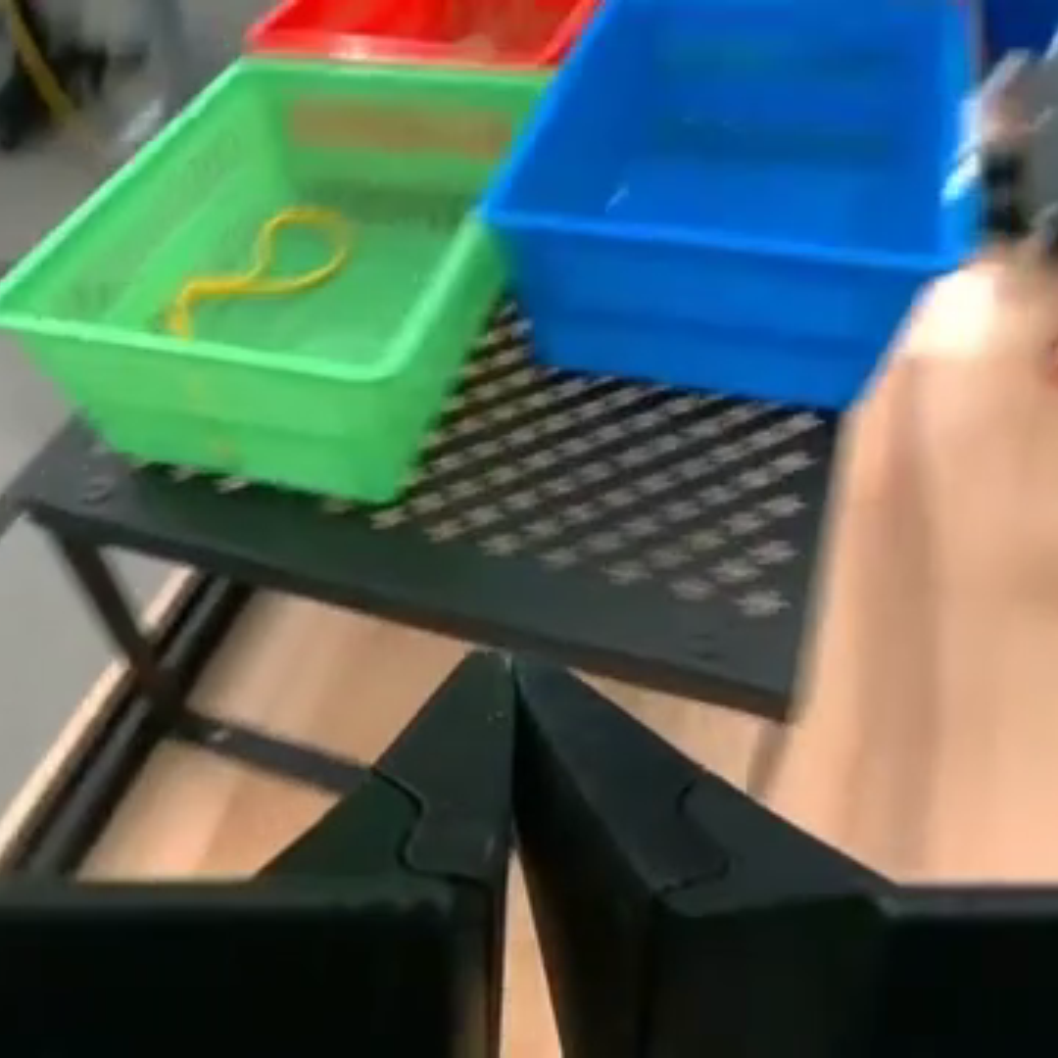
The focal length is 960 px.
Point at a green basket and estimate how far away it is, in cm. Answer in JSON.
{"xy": [289, 398], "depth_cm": 21.8}
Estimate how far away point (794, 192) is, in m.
0.319
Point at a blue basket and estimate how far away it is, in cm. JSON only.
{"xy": [733, 201], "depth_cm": 32.3}
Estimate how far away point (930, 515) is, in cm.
40.8
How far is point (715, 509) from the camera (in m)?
0.242
